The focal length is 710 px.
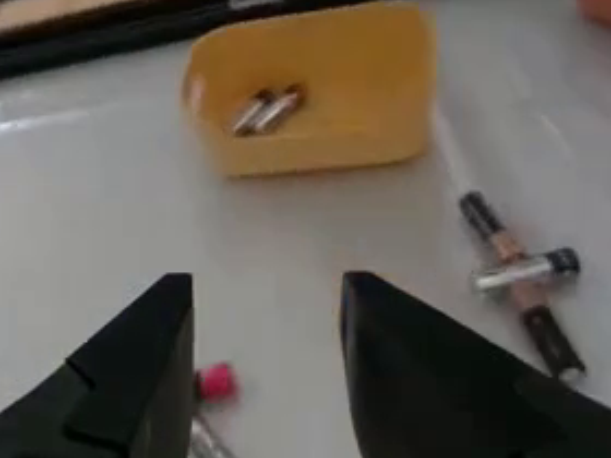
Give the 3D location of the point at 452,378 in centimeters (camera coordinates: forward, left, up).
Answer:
(7.5, -1.4, -1.5)

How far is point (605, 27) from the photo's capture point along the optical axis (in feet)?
1.661

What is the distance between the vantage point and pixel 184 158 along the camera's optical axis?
18.75 inches

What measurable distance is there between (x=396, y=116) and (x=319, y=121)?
0.265 ft

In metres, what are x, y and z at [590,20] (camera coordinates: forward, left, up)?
(0.516, -0.195, 0.146)

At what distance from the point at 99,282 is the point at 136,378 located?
0.351m

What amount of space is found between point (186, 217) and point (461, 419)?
14.75 inches

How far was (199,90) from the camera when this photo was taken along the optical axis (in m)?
0.465

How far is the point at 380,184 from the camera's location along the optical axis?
43.0 centimetres

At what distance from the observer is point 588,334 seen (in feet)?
1.114

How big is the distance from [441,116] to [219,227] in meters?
0.162

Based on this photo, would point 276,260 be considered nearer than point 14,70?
Yes

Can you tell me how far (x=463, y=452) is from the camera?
7.2cm

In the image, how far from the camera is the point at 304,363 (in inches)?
13.68

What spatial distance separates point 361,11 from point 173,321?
0.409 m

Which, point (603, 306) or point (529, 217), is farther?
point (529, 217)

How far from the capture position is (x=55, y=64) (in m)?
0.600

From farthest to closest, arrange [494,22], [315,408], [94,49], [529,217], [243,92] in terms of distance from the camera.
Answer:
[94,49] → [494,22] → [243,92] → [529,217] → [315,408]

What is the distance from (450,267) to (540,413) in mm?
314

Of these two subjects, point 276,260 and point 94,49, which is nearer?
point 276,260

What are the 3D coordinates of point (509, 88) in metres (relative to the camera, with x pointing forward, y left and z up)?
(0.477, -0.130, 0.092)

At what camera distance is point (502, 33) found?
523mm

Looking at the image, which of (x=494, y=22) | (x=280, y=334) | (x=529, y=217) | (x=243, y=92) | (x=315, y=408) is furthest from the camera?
(x=494, y=22)
